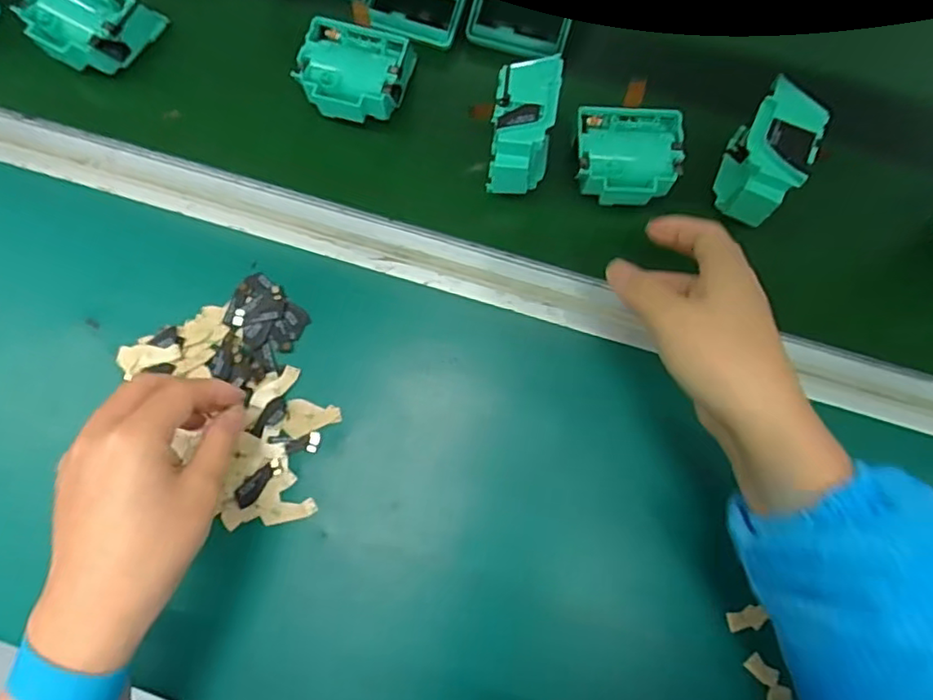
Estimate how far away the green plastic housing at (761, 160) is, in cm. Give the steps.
Edge pixels: (813, 98), (725, 216)
Physical size ≈ 10.1 cm
Size in pixels = √((813 - 725)² + (216 - 98)²) = 147 px
Focal length ≈ 610 px
Depth = focal length × physical size / size in pixels = 610 × 10.1 / 147 = 41.9 cm
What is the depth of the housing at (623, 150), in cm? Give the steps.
Edge pixels: (577, 156), (685, 156)
Physical size ≈ 7.6 cm
Size in pixels = 685 - 577 = 108 px
Depth = focal length × physical size / size in pixels = 610 × 7.6 / 108 = 42.9 cm
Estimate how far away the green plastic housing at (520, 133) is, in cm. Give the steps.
Edge pixels: (533, 59), (512, 194)
Physical size ≈ 9.5 cm
Size in pixels = √((533 - 512)² + (194 - 59)²) = 137 px
Depth = focal length × physical size / size in pixels = 610 × 9.5 / 137 = 42.3 cm
